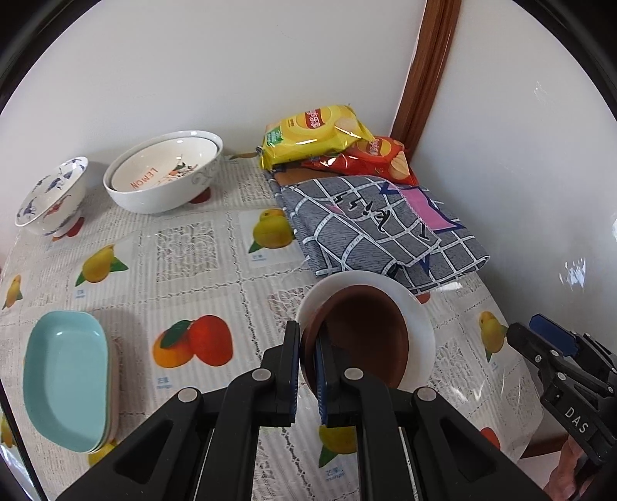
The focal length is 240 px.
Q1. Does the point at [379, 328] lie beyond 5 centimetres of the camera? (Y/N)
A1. Y

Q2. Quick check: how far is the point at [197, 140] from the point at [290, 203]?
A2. 22.6 centimetres

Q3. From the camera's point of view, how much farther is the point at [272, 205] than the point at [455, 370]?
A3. 11.8 centimetres

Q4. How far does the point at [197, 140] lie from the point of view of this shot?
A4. 33.6 centimetres

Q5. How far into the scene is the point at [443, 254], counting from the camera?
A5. 29.0 centimetres

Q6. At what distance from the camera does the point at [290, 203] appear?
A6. 28.1 centimetres

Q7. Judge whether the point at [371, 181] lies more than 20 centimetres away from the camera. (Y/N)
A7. Y

